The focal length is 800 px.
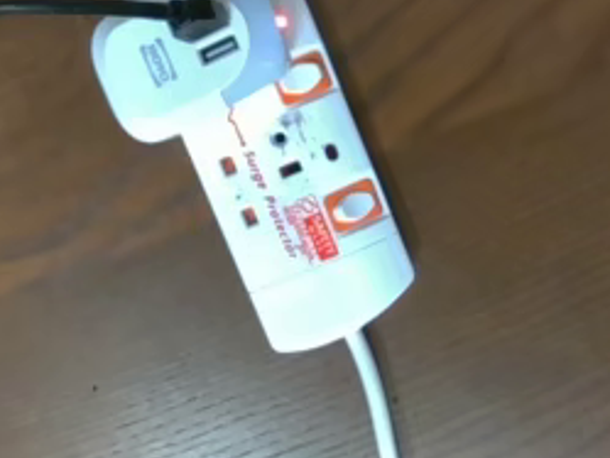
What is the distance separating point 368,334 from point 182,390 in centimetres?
8.8

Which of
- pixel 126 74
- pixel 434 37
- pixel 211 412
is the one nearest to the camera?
pixel 126 74

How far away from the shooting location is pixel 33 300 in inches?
13.96

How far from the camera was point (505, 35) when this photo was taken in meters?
0.34

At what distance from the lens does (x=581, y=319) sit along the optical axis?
0.35m

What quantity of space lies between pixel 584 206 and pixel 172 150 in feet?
0.56

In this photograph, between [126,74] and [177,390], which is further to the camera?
[177,390]

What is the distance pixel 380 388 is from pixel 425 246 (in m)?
0.06

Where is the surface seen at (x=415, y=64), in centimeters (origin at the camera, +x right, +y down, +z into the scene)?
(4.3, -6.6, 33.9)

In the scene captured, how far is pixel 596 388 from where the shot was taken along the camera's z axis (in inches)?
13.91

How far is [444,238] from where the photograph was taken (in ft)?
1.14

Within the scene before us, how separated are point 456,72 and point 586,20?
0.05 meters

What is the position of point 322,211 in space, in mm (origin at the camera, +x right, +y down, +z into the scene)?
(6, -6, 321)

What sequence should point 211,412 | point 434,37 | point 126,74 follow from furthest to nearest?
point 211,412
point 434,37
point 126,74

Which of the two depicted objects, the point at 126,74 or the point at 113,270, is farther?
the point at 113,270

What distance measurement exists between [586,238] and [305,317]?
120 mm

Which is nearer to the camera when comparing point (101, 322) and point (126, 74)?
point (126, 74)

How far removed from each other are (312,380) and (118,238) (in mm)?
107

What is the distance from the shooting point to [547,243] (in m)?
0.35

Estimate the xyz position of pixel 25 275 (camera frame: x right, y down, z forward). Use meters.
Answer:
(-0.129, 0.021, 0.354)

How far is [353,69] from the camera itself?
33.9 centimetres

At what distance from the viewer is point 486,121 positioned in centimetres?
34.1

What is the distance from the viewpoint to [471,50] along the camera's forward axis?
33.7cm
